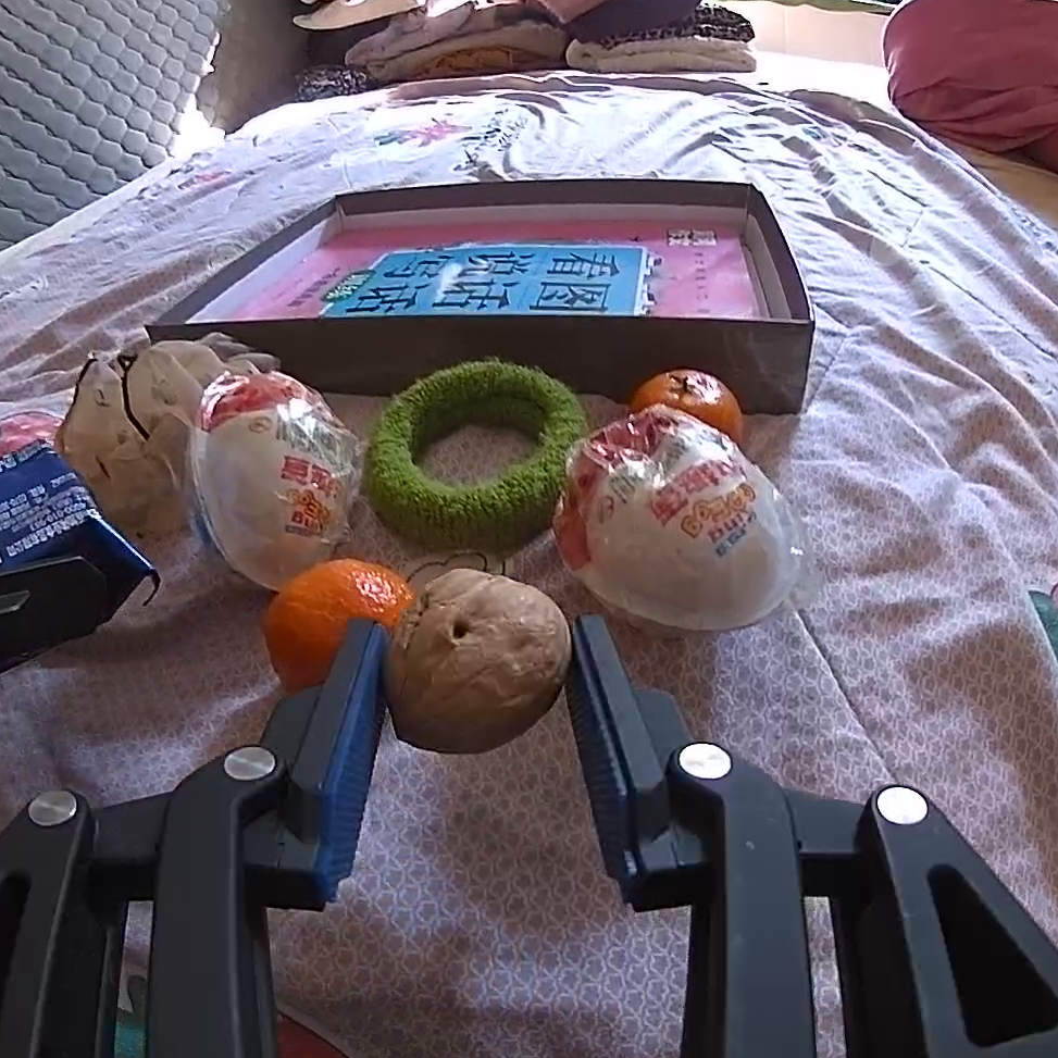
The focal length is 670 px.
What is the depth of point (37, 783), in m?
0.14
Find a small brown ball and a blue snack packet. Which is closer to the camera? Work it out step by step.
Small brown ball: pixel (476, 662), depth ≈ 10.3 cm
Blue snack packet: pixel (17, 510), depth ≈ 13.4 cm
Depths: 10.3 < 13.4
Closer to the camera: small brown ball
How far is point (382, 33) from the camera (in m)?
1.23
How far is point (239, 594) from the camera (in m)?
0.20
